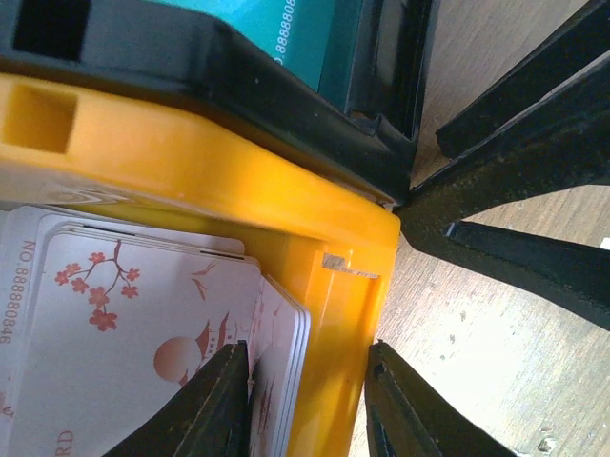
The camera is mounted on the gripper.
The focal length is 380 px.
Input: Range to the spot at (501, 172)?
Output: The spot at (501, 172) sits about 6.4cm away.
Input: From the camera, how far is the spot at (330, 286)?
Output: About 7.5cm from the camera.
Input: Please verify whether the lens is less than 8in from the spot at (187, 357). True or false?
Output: true
